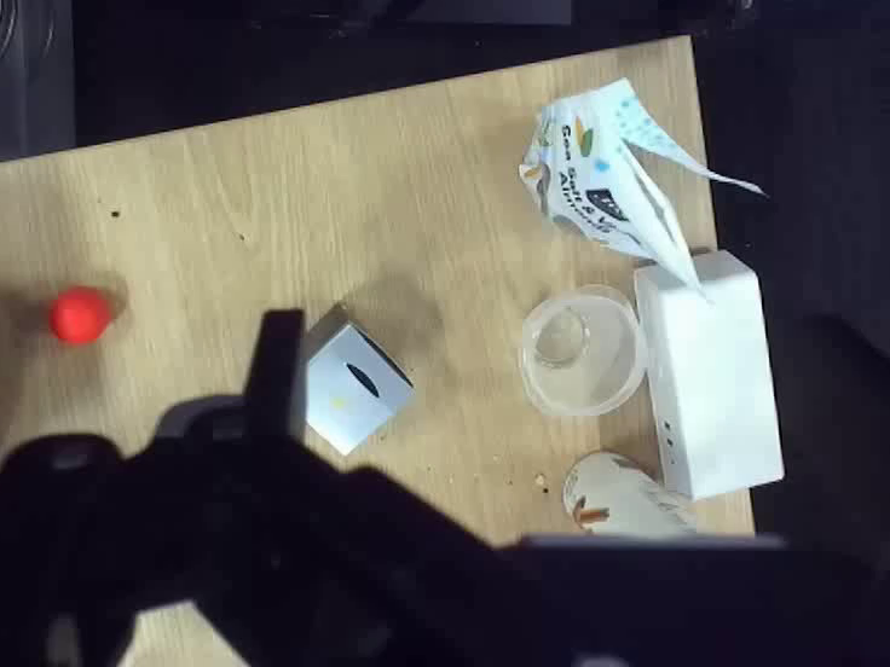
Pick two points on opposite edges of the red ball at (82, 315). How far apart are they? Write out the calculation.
Physical size ≈ 3.9 cm
Endpoints: (51, 315), (111, 315)
Size in pixels = 111 - 51 = 60 px
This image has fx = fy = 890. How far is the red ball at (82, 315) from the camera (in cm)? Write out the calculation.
Distance = focal length × physical size / size in pixels = 890 × 3.9 / 60 = 57.9 cm
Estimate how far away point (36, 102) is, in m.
1.049
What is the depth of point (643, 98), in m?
0.694
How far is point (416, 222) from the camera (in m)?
0.680
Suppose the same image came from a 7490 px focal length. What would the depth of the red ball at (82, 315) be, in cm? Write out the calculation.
Distance = focal length × physical size / size in pixels = 7490 × 3.9 / 60 = 486.9 cm
